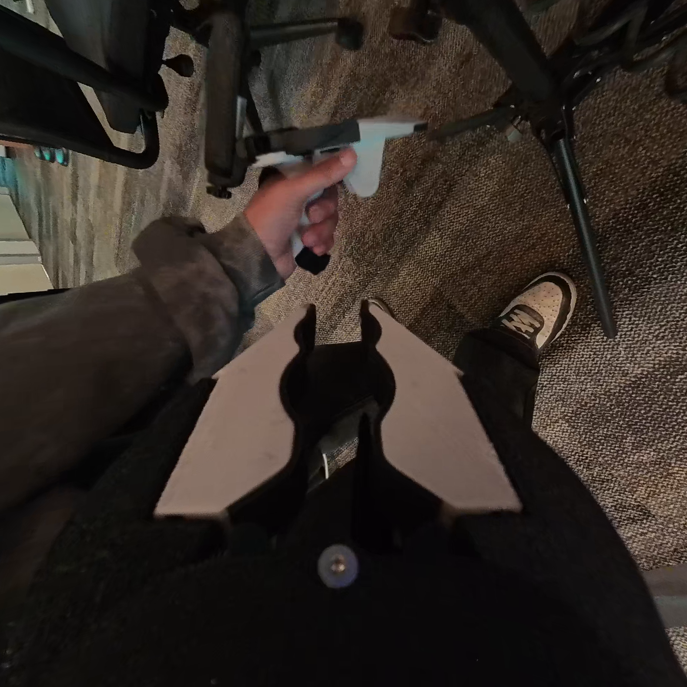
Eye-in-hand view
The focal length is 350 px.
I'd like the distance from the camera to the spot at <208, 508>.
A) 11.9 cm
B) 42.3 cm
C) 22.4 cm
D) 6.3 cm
D)
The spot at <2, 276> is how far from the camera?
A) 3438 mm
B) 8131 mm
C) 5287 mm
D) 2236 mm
A)
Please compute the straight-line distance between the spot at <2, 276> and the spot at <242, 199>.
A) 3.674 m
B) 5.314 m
A)
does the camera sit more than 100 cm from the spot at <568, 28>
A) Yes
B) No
B)
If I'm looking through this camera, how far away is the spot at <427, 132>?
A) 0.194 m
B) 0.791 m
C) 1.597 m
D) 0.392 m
B)
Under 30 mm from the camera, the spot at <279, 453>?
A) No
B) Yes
A)
